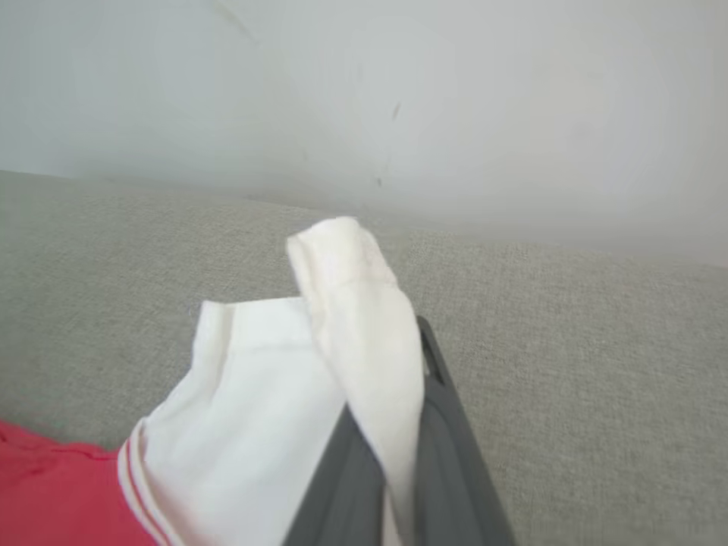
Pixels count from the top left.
delta depth the spot at [233, 64] vs the spot at [92, 369]?
182 millimeters
How far is it from the spot at [233, 64] over to the spot at [55, 360]?
322 millimeters
Along the viewing direction, how far away is the spot at [55, 360]?
229 millimeters
Is the spot at [460, 282] farther from the camera than the spot at [172, 242], or is it the other way around?
the spot at [172, 242]
Which is farther from the spot the photo was taken from, the spot at [32, 428] or the spot at [299, 186]?
the spot at [299, 186]
